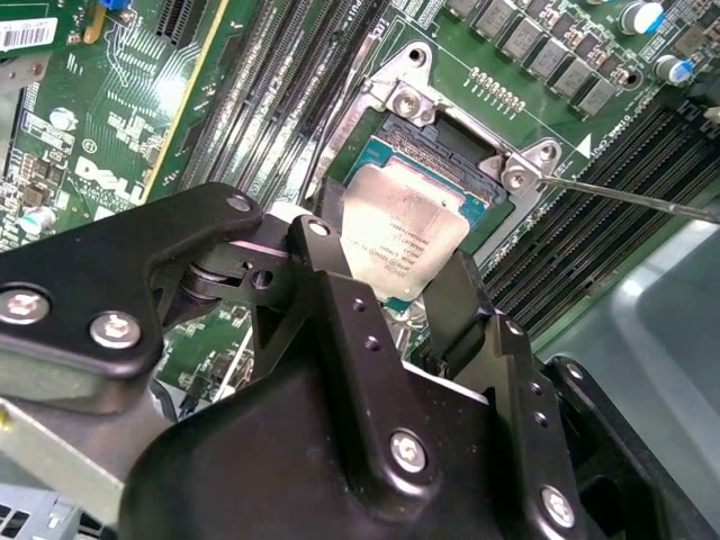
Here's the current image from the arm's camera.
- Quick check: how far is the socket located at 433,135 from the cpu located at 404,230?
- 1.3 inches
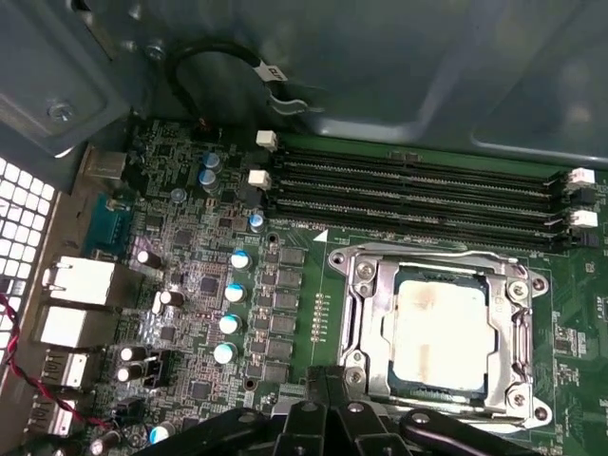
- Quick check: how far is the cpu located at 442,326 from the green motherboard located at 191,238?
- 4.8 inches
